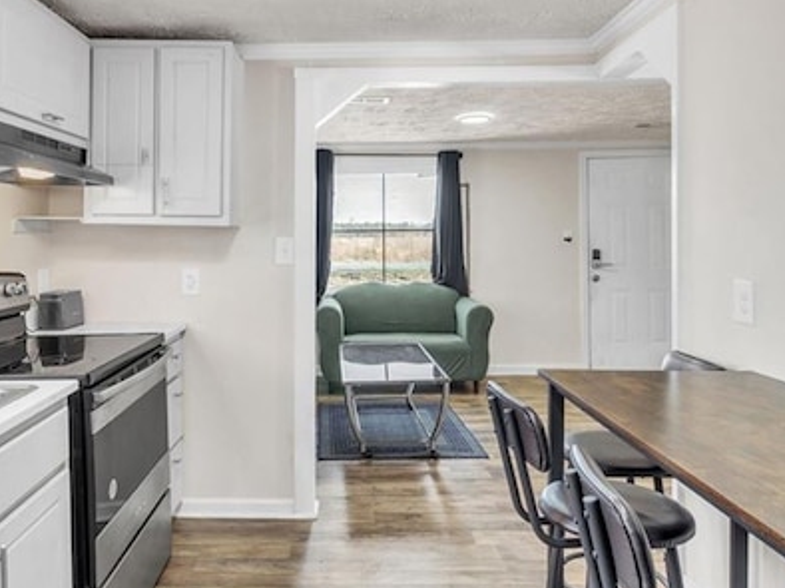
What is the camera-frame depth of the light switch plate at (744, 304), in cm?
193.0
